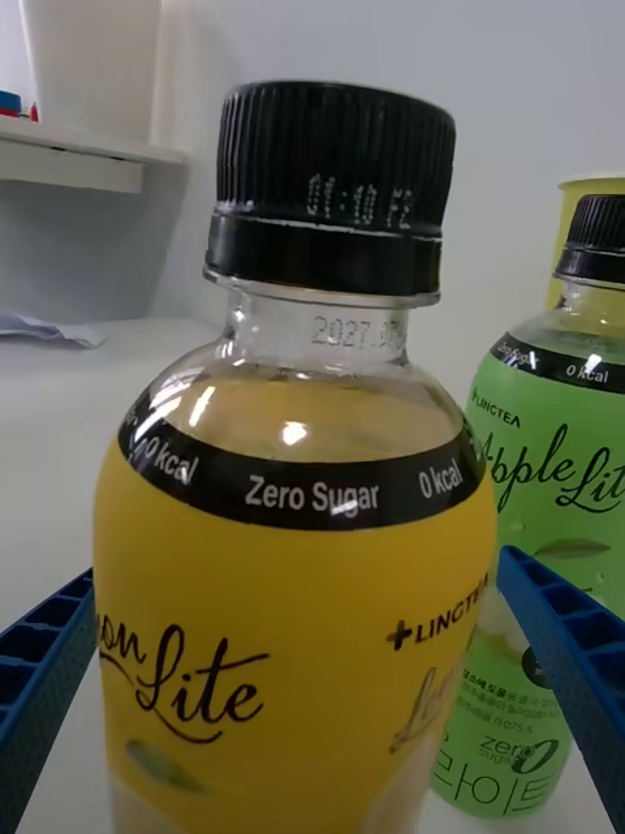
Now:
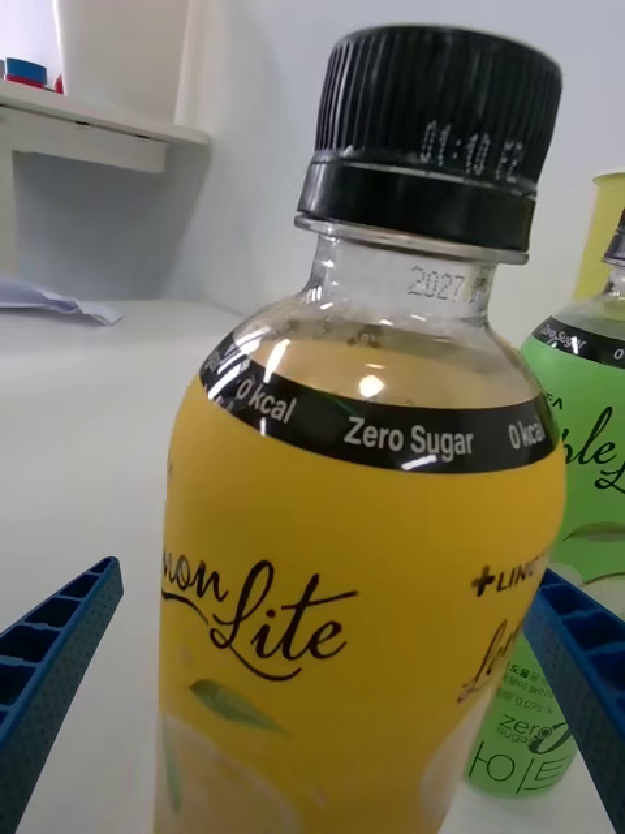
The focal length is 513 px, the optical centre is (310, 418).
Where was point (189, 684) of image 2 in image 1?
[123, 744]
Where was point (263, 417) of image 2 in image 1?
[167, 478]
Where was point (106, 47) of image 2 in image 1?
[77, 72]
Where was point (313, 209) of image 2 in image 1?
[216, 261]
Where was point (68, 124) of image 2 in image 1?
[43, 150]
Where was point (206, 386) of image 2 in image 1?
[122, 442]
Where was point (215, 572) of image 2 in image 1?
[133, 634]
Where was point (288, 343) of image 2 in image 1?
[196, 398]
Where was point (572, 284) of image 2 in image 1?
[548, 287]
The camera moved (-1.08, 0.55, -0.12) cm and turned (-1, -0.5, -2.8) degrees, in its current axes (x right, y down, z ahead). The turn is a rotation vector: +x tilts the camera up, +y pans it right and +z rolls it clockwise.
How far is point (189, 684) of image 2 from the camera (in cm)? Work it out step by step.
In image 1: (123, 744)
Lens distortion: small
Without the rotation = (123, 744) rotated by (1, 0.5, 2.8) degrees = (115, 721)
Parallax in x = 115 − 189 = -74 px
Pixels from centre = 115 − 310 = -195 px
Depth = (focal length × move right − pixels from centre × move ahead) ÷ parallax = (513 × (-1.08) − (-195) × (-0.12)) ÷ (-74) = (-554.04 − 23.4) ÷ (-74) = -577.44 ÷ (-74) = 7.8 cm
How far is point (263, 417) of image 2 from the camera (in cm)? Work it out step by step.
In image 1: (167, 478)
Lens distortion: small
Without the rotation = (167, 478) rotated by (1, 0.5, 2.8) degrees = (170, 462)
Parallax in x = 170 − 263 = -93 px
Pixels from centre = 170 − 310 = -140 px
Depth = (focal length × move right − pixels from centre × move ahead) ÷ parallax = (513 × (-1.08) − (-140) × (-0.12)) ÷ (-93) = (-554.04 − 16.8) ÷ (-93) = -570.84 ÷ (-93) = 6.1 cm
